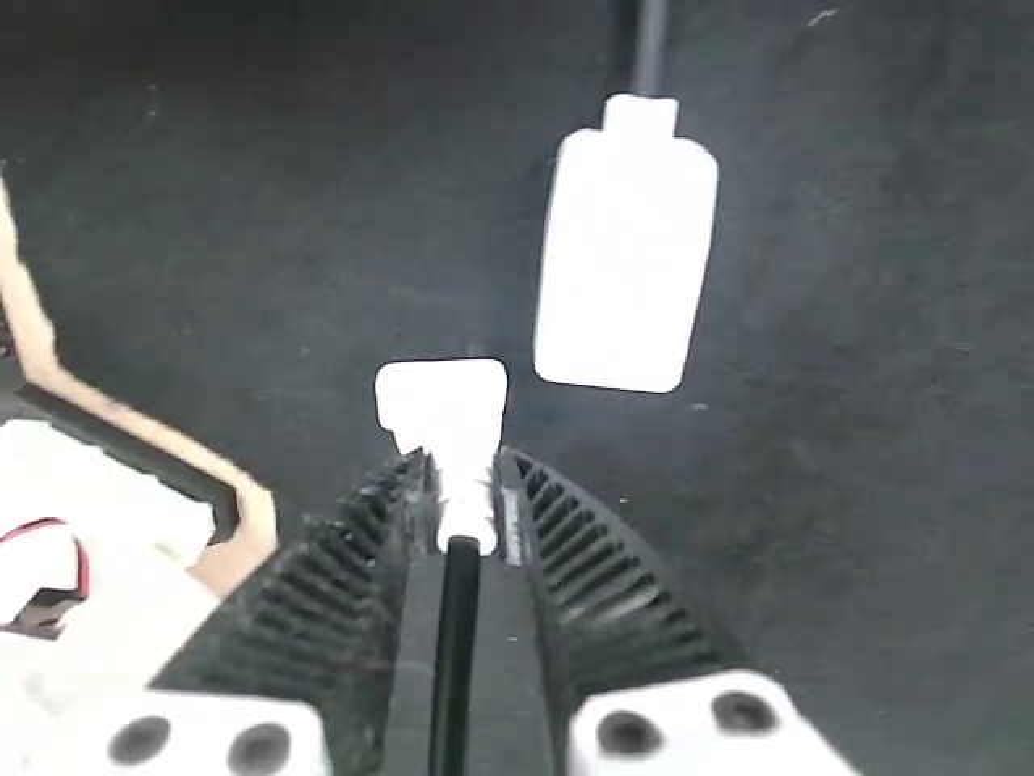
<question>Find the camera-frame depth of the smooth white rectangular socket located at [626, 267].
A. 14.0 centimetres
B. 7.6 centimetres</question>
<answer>A. 14.0 centimetres</answer>
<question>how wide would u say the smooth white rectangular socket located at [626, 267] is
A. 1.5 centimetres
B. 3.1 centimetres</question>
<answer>B. 3.1 centimetres</answer>
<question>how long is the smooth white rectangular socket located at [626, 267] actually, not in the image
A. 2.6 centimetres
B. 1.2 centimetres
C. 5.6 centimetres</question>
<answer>C. 5.6 centimetres</answer>
